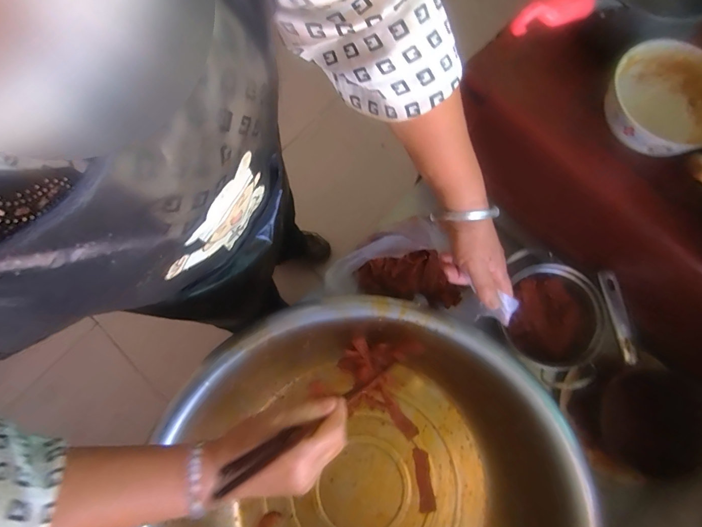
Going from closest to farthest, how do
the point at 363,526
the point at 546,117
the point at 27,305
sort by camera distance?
the point at 27,305, the point at 546,117, the point at 363,526

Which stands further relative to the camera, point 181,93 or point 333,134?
point 333,134

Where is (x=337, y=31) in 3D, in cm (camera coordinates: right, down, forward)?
(-1.0, -17.8, 30.4)

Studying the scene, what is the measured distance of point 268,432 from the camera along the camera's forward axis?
0.350 m

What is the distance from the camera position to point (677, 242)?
1.484 ft

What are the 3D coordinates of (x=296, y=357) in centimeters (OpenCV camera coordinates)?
(-8.6, 14.9, 63.0)

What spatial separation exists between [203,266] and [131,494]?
0.190 meters

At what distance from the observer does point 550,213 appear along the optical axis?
58.2 centimetres

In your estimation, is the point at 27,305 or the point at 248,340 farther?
the point at 248,340

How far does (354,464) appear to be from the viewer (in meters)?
0.643

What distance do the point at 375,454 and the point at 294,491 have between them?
33.1cm

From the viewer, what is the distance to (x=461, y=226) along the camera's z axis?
41.1cm

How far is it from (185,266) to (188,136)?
140 mm

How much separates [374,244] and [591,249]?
325mm

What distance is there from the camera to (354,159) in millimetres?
1295

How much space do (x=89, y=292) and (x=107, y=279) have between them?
13 mm

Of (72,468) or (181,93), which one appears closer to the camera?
(181,93)

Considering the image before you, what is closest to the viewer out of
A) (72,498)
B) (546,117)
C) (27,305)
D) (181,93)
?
(181,93)

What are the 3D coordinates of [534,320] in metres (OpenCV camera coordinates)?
(0.301, 0.092, 0.643)

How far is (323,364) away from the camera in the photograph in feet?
2.202

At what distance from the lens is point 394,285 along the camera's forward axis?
662 mm

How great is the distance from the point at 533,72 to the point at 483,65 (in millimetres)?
72

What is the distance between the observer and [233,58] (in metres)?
0.221
